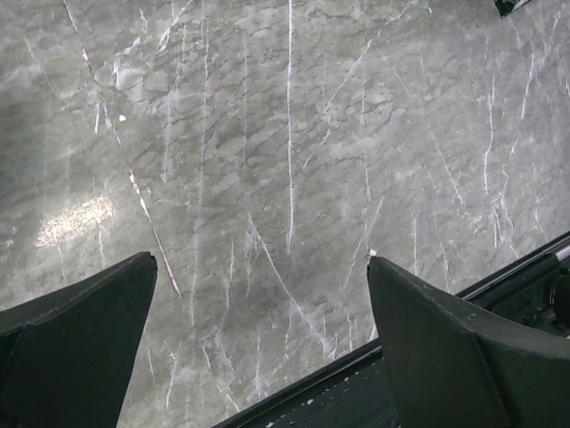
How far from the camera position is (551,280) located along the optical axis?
0.404 metres

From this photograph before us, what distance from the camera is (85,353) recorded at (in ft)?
0.309

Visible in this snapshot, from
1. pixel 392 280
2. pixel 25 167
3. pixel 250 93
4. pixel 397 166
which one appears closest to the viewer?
pixel 392 280

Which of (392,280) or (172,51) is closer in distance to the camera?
(392,280)

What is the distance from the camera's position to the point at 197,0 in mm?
325

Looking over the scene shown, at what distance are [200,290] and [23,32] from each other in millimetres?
239

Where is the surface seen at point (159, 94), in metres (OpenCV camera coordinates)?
(-0.103, -0.098, 0.308)

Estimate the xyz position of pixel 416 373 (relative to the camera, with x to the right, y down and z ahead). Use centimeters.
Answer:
(3.4, 4.1, 9.8)

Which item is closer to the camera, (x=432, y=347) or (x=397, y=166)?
(x=432, y=347)

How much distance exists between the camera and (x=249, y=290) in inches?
12.41

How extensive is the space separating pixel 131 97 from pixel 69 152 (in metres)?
0.064

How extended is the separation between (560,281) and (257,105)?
0.359 meters

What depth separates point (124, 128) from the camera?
0.297 metres

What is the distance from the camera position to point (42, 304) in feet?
0.293

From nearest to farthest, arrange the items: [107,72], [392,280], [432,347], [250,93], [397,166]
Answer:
1. [432,347]
2. [392,280]
3. [107,72]
4. [250,93]
5. [397,166]

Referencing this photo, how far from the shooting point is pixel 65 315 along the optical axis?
0.085m

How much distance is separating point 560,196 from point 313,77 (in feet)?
1.041

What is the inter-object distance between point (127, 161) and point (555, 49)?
0.494 metres

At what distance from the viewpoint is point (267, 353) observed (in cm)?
31.5

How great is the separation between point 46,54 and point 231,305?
24.3 centimetres

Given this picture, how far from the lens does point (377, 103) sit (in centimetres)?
36.9

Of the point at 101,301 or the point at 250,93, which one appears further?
the point at 250,93

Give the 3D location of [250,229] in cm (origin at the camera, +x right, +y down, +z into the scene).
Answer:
(-2.9, 1.3, 32.0)
